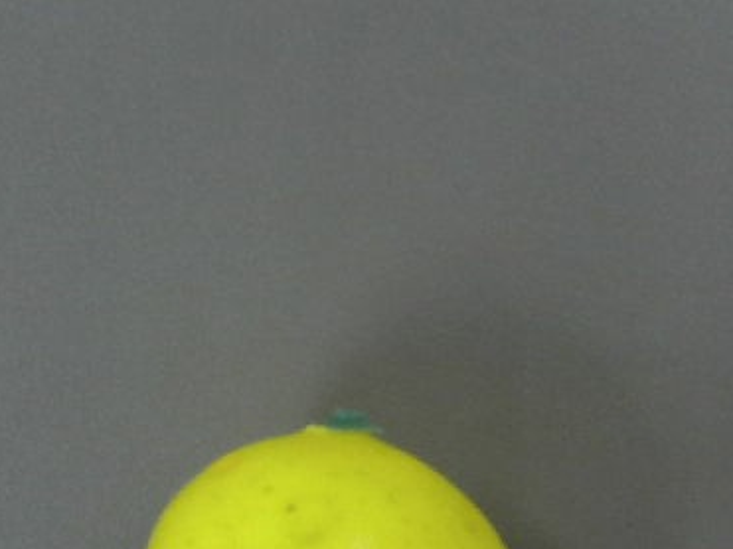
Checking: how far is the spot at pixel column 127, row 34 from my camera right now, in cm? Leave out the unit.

17.2

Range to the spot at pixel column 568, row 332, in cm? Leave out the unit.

17.0

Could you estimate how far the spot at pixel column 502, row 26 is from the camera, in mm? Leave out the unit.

173

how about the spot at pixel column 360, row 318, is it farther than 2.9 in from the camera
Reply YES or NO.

YES

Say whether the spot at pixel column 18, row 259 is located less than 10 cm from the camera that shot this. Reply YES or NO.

NO

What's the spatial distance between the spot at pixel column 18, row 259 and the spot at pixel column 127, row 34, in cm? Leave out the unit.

4.6

